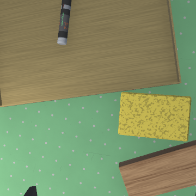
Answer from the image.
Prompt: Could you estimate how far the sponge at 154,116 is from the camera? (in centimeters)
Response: About 30.9 cm.

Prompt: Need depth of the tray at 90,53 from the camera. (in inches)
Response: Maybe 13.7 in.

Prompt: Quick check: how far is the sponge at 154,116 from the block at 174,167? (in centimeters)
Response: Straight line: 7.3 cm.

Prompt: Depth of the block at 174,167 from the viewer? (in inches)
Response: Estimated at 12.2 in.

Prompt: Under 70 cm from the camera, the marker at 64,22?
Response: Yes.

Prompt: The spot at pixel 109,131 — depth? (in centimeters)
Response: Estimated at 34.7 cm.

